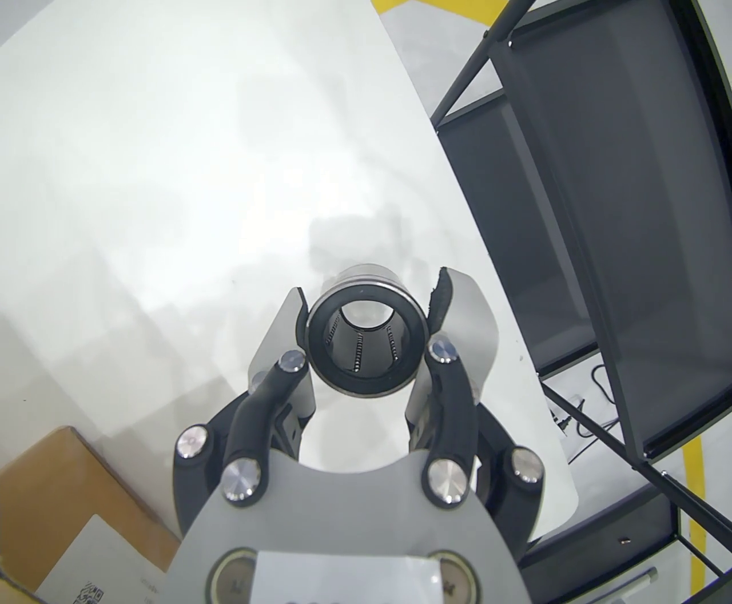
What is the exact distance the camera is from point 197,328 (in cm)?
19.0

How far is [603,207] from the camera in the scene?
395mm

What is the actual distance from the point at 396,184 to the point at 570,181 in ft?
1.217

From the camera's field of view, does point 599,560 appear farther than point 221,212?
Yes

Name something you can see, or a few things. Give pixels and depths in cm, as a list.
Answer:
- white table [170,170]: 16.6 cm
- hollow metal cylinder bearing [361,342]: 13.7 cm

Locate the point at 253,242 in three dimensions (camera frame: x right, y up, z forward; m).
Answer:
(-0.071, 0.034, 0.179)

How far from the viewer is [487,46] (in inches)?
14.63

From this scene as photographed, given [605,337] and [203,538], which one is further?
[605,337]

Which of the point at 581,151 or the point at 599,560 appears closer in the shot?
the point at 581,151

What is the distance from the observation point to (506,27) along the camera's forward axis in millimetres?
330

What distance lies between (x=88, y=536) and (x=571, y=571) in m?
1.822

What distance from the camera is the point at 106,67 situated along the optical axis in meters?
0.150

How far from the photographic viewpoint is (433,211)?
0.182m

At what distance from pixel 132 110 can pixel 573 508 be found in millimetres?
501

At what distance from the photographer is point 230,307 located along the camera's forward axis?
0.188m

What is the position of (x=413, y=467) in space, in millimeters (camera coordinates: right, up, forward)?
(12, -40, 62)

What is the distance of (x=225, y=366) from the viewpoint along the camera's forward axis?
197 millimetres

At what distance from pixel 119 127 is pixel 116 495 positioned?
0.902 feet
